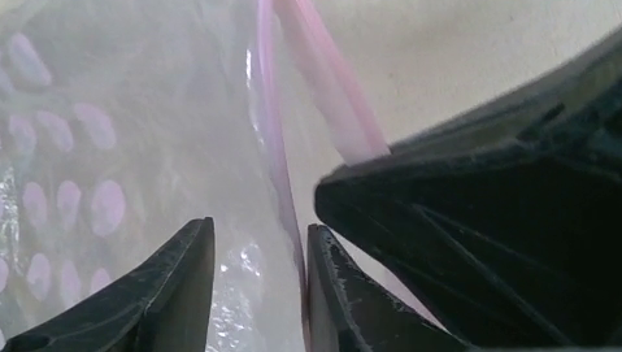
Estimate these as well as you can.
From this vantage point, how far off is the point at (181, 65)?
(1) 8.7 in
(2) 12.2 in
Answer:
2
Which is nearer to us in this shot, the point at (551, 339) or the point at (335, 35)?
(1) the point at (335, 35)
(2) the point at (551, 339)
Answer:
2
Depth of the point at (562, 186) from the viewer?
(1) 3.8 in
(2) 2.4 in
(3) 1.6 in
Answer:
1
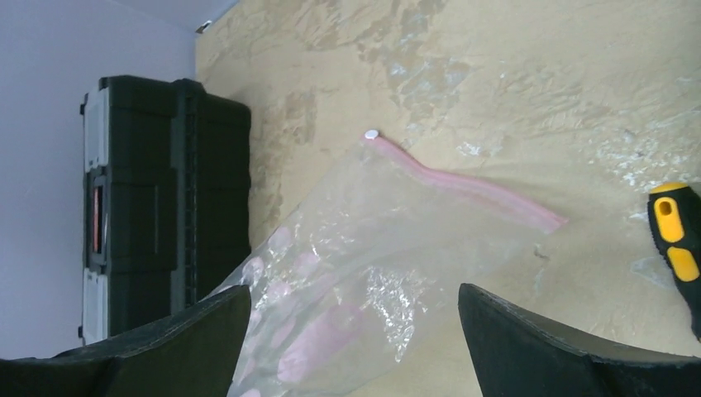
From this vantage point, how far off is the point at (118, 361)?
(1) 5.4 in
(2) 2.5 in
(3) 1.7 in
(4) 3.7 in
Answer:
2
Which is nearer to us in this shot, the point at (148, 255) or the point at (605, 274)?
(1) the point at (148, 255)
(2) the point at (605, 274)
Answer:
2
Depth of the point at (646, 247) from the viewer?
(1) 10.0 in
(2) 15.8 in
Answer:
1
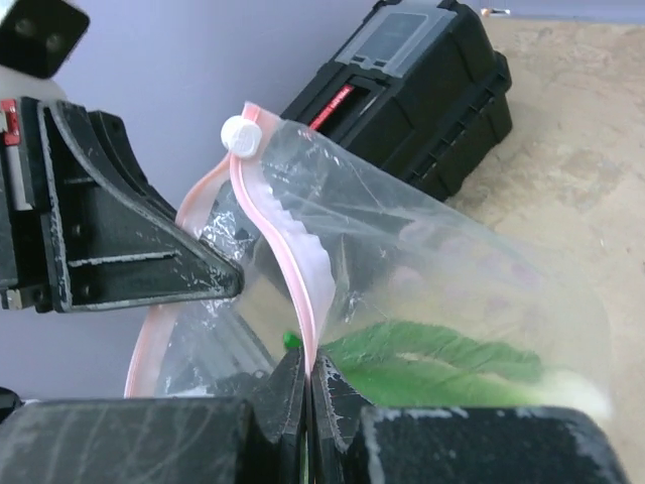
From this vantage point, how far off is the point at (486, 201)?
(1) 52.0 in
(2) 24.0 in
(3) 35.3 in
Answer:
2
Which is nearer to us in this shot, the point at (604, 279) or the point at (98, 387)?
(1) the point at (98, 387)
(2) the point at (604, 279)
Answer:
2
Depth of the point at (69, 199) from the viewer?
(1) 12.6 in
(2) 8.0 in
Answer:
2
